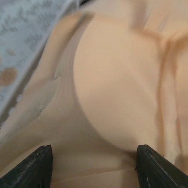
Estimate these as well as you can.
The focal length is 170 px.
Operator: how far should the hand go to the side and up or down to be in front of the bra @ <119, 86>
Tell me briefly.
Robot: It needs 1.5 cm right and 3.2 cm up.
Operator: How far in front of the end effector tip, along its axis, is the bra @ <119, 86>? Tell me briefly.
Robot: Roughly 2.4 cm ahead of the tips.
